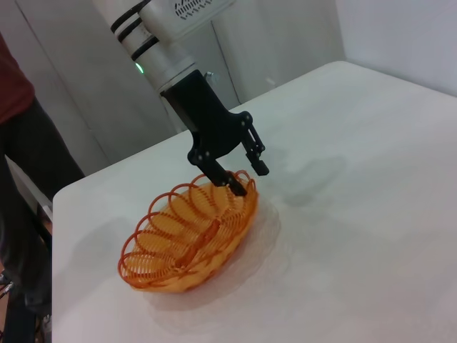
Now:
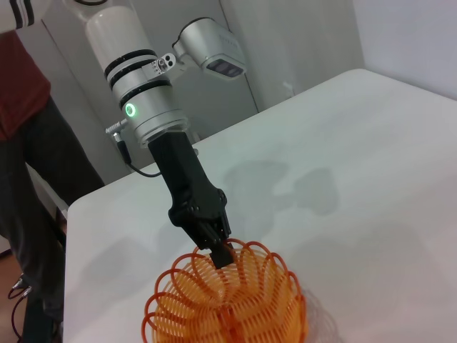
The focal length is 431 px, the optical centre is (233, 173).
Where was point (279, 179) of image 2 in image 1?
hidden
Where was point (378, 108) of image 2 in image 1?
[358, 97]
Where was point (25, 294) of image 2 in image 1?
[6, 290]
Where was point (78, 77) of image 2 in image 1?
[60, 71]
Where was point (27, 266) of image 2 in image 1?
[7, 260]
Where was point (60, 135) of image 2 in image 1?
[42, 127]
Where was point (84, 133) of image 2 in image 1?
[66, 128]
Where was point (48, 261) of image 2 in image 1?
[30, 256]
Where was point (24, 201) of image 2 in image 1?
[6, 195]
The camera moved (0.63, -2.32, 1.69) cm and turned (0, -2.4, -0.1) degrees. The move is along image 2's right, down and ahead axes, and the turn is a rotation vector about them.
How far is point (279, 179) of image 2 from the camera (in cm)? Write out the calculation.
Match in image 1: hidden, so can't triangulate
Depth by eye ~ 62.5 cm
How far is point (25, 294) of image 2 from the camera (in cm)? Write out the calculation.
Match in image 1: (6, 290)
Lens distortion: small
Corrected for the turn = (6, 290) rotated by (0, 2.4, 0.1) degrees = (28, 287)
Shift in y = 287 - 294 = -7 px, too small to triangulate
Depth by eye ~ 174.8 cm
